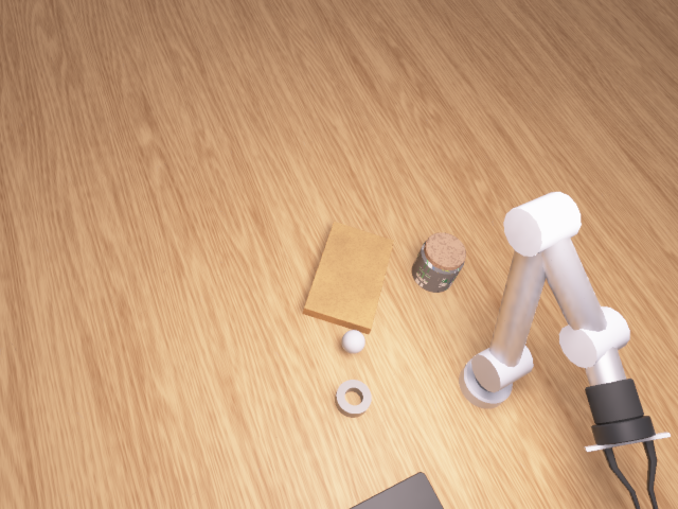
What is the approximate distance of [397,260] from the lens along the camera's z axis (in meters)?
1.220

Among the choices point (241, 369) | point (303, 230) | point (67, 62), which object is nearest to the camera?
point (241, 369)

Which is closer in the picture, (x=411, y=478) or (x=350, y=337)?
(x=411, y=478)

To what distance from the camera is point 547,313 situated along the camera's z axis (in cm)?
120.9

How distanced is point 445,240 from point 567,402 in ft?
1.230

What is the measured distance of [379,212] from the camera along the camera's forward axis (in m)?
1.283

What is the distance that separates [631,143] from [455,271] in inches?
30.57

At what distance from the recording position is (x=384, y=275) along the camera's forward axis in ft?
3.820

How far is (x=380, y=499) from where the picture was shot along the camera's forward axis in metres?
0.936

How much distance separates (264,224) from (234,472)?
486mm

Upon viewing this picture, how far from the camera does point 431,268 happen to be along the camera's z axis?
44.44 inches

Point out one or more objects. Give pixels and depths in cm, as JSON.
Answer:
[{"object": "jar", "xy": [439, 262], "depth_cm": 111.5}, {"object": "box", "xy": [350, 278], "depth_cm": 114.7}, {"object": "ball", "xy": [353, 341], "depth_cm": 105.3}]

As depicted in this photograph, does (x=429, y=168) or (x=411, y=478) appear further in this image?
(x=429, y=168)

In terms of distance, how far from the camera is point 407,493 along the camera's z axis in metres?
0.949

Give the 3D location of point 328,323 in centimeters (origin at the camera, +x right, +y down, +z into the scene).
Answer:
(-1.8, 12.8, 111.0)

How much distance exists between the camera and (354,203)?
1286 mm

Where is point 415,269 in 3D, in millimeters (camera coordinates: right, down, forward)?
(151, 30, 1177)

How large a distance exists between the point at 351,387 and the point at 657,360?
2.100 feet
